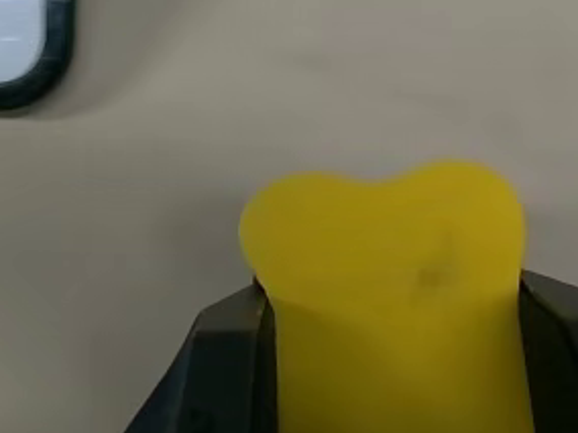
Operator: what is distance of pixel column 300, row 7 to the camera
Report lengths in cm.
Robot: roughly 11.3 centimetres
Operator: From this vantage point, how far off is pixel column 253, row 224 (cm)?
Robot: roughly 9.3 centimetres
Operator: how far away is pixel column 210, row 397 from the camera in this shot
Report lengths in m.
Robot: roughly 0.070 metres
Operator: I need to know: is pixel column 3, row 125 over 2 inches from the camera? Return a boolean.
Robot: true
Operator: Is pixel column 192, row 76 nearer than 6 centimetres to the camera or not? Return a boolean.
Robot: false
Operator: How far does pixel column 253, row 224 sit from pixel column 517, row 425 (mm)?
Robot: roughly 37 millimetres
